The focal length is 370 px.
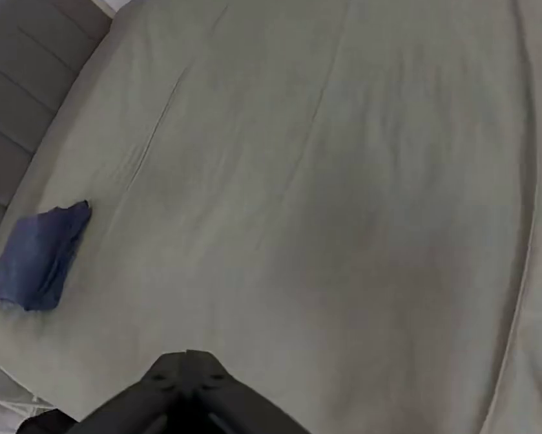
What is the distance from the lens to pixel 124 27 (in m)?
0.945

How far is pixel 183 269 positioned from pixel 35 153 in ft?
2.468

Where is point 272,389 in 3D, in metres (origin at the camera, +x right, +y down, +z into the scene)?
(0.006, 0.134, 0.269)

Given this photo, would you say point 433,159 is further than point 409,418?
Yes

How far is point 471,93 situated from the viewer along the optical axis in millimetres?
300

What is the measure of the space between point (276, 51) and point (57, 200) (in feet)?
1.581

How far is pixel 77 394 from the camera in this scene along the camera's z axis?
1.180 feet

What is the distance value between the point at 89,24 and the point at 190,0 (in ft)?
1.717

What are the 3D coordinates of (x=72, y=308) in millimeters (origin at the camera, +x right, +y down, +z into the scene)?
(-266, 130, 439)

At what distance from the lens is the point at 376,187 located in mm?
311

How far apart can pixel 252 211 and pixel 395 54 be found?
0.757ft

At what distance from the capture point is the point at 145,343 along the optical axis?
13.79 inches

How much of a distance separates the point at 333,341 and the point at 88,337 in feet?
0.997

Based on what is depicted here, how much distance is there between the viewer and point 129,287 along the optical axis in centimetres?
40.2

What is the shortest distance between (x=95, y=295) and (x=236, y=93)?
0.327m

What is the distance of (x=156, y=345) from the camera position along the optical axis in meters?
0.343

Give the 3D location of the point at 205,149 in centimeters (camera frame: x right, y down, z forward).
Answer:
(-8.2, -8.5, 45.2)

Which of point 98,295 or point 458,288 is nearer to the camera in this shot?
point 458,288

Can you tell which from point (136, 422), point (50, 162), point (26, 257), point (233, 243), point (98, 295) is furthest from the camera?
point (50, 162)

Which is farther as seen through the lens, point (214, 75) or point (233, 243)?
point (214, 75)

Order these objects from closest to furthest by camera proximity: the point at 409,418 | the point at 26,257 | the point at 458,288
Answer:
the point at 409,418
the point at 458,288
the point at 26,257

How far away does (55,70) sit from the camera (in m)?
0.911

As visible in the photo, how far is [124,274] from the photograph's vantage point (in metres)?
0.416
